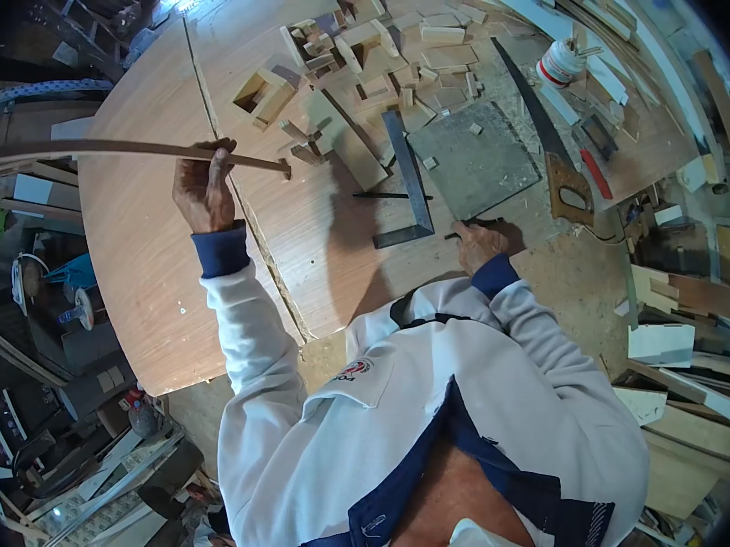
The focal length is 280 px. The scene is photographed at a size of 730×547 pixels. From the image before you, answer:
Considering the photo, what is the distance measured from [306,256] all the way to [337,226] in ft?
0.289

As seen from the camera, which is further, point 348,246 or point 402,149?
point 348,246

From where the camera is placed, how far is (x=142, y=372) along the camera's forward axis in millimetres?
725

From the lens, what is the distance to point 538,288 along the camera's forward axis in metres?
1.225

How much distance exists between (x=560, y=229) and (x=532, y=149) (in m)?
0.171

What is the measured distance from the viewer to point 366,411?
222 mm

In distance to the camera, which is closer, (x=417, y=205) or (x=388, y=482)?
(x=388, y=482)

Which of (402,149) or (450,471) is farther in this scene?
(402,149)

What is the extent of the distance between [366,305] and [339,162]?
11.38 inches

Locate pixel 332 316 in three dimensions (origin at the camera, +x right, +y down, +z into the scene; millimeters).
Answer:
(-67, 88, 575)

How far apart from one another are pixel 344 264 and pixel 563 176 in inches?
18.97

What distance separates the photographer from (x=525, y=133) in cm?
45.0

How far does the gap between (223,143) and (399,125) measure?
32.4 centimetres

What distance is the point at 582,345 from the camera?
50.40 inches

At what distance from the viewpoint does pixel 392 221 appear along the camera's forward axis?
0.525 m

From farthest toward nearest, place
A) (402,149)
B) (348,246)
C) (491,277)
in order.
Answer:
(348,246) > (402,149) > (491,277)

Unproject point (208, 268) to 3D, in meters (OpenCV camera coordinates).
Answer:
(-0.187, -0.008, 0.300)

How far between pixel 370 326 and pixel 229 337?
21.5 cm

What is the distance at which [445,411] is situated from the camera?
0.183 meters

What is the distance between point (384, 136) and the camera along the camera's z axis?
0.488m

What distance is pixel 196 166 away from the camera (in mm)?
272

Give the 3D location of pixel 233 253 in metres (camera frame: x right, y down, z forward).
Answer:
(-0.156, -0.025, 0.307)

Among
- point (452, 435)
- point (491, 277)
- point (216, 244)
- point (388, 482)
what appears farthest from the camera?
point (491, 277)
